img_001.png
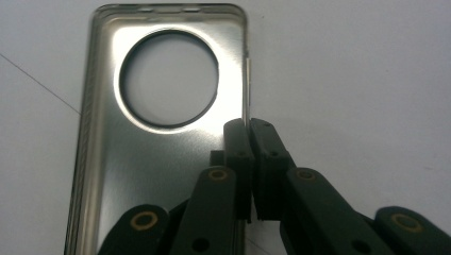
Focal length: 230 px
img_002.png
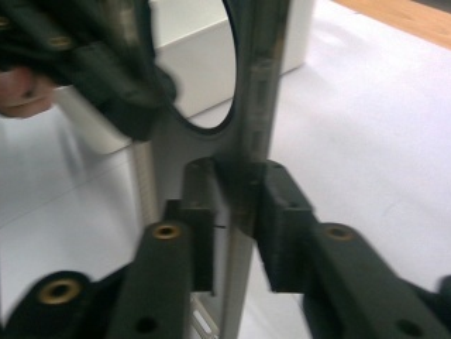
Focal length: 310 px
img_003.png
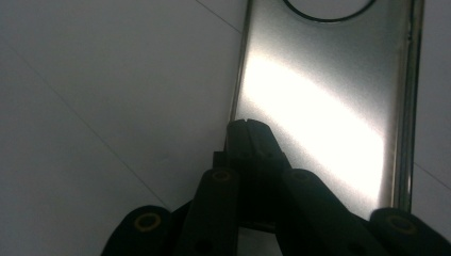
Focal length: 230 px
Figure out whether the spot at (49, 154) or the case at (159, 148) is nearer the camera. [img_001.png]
Looking at the case at (159, 148) and the spot at (49, 154), what sits nearer the lens is the case at (159, 148).
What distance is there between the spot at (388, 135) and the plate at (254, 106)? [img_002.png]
The spot at (388, 135) and the plate at (254, 106) are 25.4cm apart.
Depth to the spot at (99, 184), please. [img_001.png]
The distance from the camera to the spot at (99, 184) comes out to 10.0cm.
